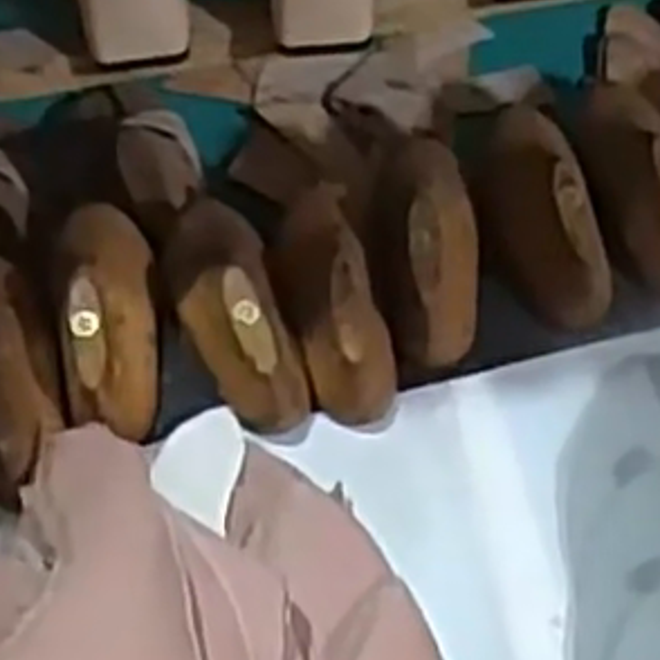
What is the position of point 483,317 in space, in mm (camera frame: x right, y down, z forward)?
(77, -6, 714)

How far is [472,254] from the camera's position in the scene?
2.324 ft

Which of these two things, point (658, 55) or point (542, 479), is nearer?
point (542, 479)

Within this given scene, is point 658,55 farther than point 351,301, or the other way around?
point 658,55

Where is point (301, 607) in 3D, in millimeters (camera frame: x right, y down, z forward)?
(-11, 115, 592)

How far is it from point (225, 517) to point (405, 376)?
118 mm

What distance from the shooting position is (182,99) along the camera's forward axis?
3.249ft

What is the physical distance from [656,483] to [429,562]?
112 millimetres

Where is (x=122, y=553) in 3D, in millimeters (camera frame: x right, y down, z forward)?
(-82, 89, 573)

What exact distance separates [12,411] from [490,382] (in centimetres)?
22.4

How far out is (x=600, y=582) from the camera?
0.630m

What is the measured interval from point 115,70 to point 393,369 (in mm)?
193

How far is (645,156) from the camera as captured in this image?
692 mm

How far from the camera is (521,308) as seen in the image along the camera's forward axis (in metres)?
0.712

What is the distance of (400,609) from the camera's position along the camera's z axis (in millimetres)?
586

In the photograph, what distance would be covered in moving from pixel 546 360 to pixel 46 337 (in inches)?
9.53

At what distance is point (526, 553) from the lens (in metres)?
0.640

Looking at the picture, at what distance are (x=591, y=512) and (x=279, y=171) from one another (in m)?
0.383

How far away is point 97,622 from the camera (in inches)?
22.08

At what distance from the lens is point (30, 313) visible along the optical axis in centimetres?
70.8
